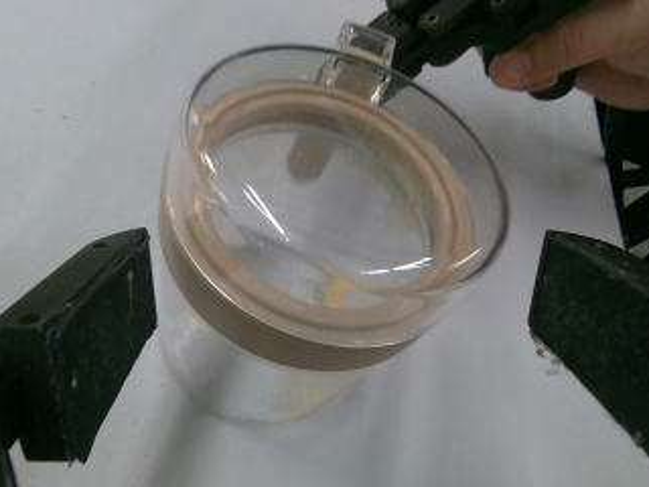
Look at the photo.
Q1. What distance separates the surface at (x=607, y=425) from the camera? No need to be exact.
A1. The surface at (x=607, y=425) sits about 21cm away.

Q2. What distance separates the surface at (x=613, y=305) from the camera? No need to be exact.
A2. The surface at (x=613, y=305) sits about 8cm away.

Q3. What distance separates the surface at (x=572, y=106) from the camera? No need to be exact.
A3. The surface at (x=572, y=106) sits about 36cm away.

